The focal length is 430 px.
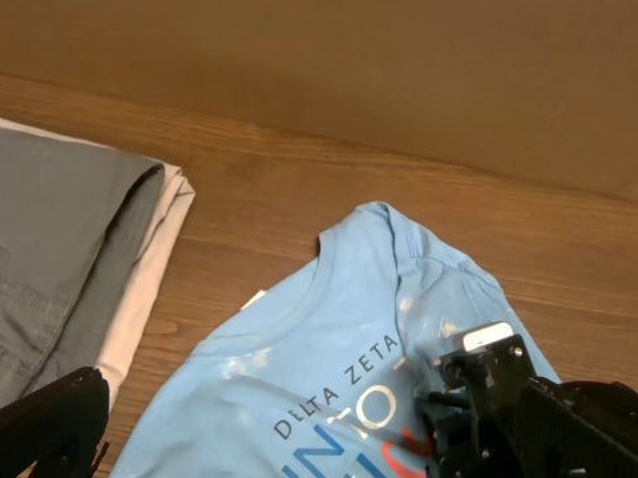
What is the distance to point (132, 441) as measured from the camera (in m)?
0.350

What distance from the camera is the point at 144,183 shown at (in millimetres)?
394

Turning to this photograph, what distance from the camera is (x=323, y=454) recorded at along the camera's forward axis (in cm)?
36.7

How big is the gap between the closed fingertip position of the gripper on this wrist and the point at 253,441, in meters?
0.307

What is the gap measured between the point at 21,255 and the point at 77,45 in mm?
243

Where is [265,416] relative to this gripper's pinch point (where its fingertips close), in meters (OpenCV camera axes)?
(-0.045, 0.121, 0.279)

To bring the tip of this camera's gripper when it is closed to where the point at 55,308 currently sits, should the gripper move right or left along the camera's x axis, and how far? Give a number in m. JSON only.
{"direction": "left", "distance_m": 0.202}

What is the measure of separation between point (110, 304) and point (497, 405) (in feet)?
1.017

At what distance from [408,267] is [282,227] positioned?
0.140m

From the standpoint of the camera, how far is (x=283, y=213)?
1.543 ft

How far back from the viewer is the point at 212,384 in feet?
1.245

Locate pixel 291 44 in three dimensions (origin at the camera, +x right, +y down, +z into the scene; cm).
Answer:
(-2.6, -18.3, 40.4)

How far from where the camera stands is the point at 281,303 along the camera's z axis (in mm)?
422

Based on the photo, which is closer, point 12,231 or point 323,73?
point 12,231

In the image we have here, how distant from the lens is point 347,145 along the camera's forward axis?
1.718 ft

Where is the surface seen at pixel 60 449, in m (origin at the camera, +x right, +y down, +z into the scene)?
(-0.049, 0.040, 0.080)

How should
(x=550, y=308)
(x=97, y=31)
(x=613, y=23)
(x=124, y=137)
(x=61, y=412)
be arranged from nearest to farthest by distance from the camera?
1. (x=61, y=412)
2. (x=613, y=23)
3. (x=97, y=31)
4. (x=550, y=308)
5. (x=124, y=137)

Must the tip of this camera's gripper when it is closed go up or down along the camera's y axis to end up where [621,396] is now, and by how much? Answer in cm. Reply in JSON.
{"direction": "down", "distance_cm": 4.0}

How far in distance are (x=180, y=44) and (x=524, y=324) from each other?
0.449m

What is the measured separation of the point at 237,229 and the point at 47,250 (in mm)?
175

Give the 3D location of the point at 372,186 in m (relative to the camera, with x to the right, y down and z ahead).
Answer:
(0.062, -0.061, 0.501)

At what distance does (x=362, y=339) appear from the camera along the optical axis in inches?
16.41

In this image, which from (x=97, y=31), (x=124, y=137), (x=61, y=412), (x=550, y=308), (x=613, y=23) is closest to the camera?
(x=61, y=412)

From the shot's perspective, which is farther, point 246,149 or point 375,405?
point 246,149

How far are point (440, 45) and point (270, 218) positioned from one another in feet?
0.767

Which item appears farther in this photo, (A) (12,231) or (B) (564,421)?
(A) (12,231)

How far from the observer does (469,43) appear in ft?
1.219
